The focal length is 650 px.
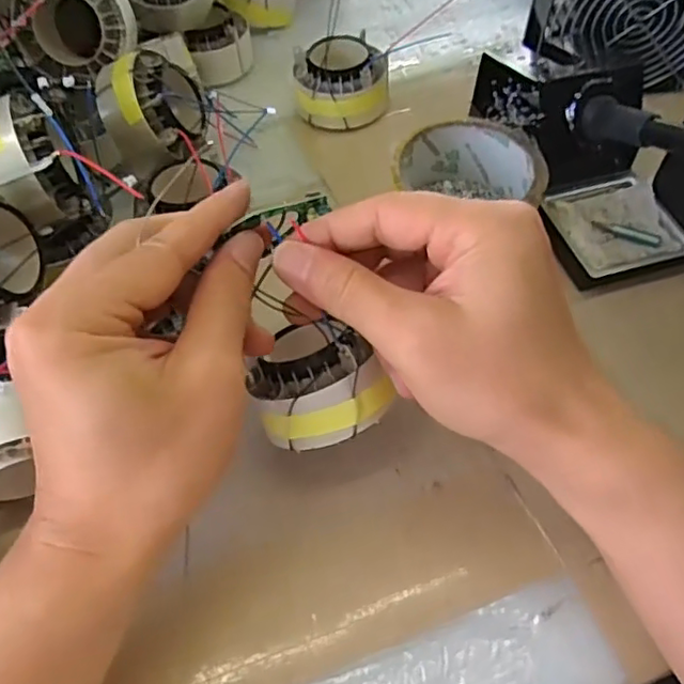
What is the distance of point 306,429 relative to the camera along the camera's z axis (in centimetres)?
27.6

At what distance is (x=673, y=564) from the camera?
228mm

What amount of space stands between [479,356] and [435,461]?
10.7 centimetres

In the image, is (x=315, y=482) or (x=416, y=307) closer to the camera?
(x=416, y=307)

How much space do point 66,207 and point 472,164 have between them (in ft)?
0.786

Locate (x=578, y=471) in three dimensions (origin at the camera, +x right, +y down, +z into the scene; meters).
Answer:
(0.084, 0.046, 0.230)

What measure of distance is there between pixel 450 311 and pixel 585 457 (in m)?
0.071

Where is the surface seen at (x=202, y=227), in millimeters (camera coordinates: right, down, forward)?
(-50, -41, 231)

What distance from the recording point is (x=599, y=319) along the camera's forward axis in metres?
0.358

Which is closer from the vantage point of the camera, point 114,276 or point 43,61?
point 114,276

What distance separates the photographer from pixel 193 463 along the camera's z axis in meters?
0.213

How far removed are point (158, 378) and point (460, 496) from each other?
165 millimetres

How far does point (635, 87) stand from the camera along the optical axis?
14.56 inches

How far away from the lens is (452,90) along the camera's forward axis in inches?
18.52

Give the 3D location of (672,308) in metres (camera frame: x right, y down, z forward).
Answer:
(0.186, -0.019, 0.364)

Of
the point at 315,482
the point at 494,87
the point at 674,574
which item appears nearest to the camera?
the point at 674,574

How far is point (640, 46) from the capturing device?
43.3 cm

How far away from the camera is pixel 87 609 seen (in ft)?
0.662

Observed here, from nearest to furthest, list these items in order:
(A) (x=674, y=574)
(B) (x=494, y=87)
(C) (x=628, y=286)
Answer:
(A) (x=674, y=574) < (C) (x=628, y=286) < (B) (x=494, y=87)

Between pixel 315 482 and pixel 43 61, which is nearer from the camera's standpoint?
pixel 315 482

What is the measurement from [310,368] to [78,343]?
103 mm

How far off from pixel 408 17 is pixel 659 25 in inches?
8.24

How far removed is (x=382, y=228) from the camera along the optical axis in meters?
0.243
